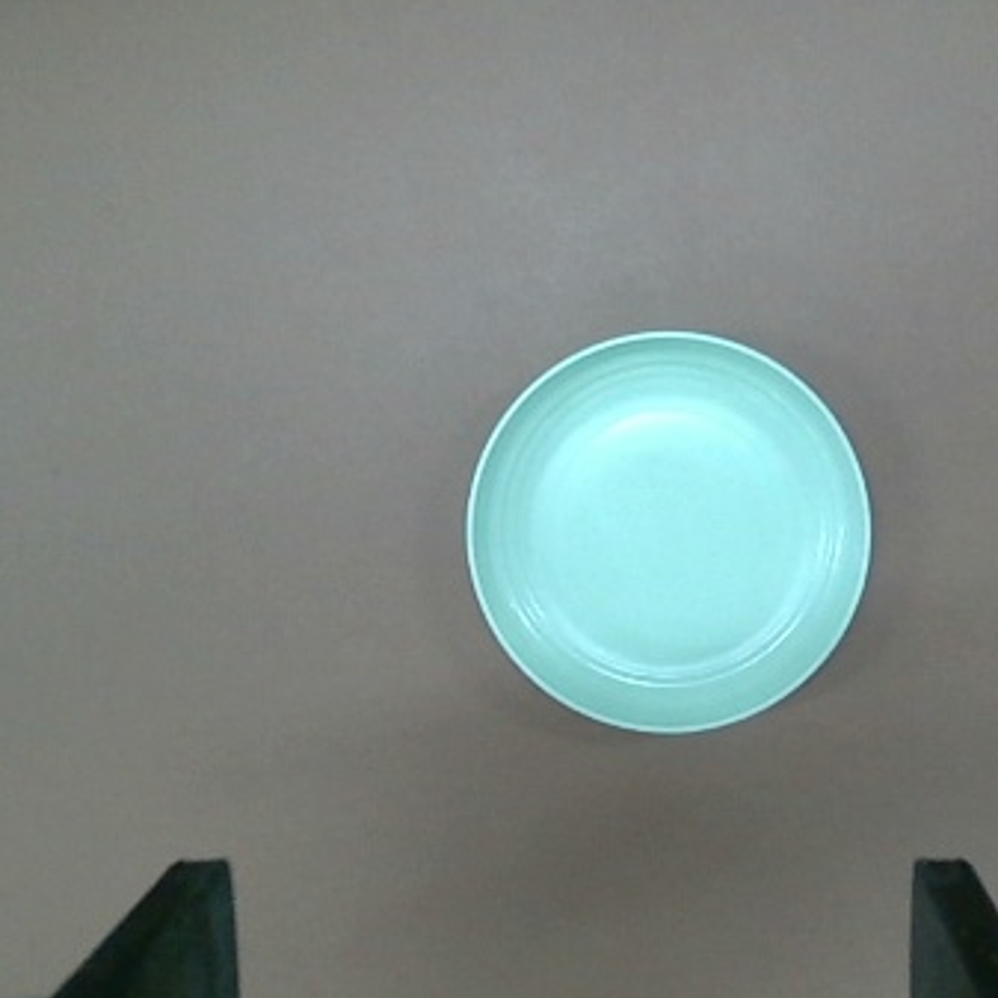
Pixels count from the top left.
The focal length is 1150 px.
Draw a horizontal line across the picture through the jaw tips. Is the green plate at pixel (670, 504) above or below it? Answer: Above
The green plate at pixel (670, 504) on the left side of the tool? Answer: Nope
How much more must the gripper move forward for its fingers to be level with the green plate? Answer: About 41.7 centimeters
